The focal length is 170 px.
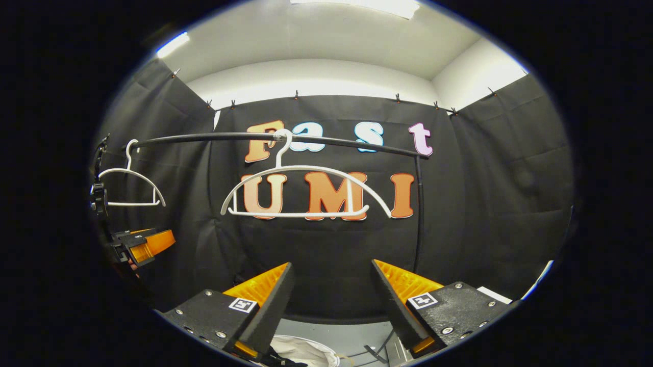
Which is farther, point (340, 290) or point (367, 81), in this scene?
point (367, 81)

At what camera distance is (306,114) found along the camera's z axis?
1088 millimetres

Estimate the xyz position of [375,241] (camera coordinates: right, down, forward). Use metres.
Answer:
(0.283, 0.364, 0.879)

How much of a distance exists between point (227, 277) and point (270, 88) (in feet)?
6.787

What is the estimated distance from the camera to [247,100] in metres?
1.303

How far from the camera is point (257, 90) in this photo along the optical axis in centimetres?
138.9

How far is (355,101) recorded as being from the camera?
1100 mm

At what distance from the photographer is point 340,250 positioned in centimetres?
88.0

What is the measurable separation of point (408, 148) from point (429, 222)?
58.5cm

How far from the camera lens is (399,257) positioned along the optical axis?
2.780 feet

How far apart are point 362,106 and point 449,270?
1588 millimetres

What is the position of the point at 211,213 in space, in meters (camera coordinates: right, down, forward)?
(-0.792, 0.201, 0.889)

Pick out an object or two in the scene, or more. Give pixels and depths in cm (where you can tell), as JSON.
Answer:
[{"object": "vertical black pole", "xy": [420, 214], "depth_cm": 42.8}, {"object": "hamper", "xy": [301, 351]}]

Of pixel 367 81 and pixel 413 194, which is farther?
pixel 367 81

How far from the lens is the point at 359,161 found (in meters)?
0.998

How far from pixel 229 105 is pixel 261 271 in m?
1.698

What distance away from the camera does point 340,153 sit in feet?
3.333
